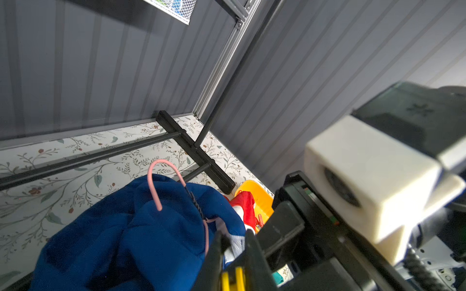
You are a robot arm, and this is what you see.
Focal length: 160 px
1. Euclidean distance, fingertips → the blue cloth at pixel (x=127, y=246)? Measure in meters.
0.126
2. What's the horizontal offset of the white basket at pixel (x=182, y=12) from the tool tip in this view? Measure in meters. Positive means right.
-0.100
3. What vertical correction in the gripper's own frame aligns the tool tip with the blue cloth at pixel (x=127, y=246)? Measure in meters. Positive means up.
-0.064
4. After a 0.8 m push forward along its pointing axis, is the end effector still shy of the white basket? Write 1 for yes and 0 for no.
0
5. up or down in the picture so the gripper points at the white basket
up
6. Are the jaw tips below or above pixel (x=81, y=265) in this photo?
above
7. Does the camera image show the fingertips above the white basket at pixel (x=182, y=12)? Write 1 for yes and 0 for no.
0
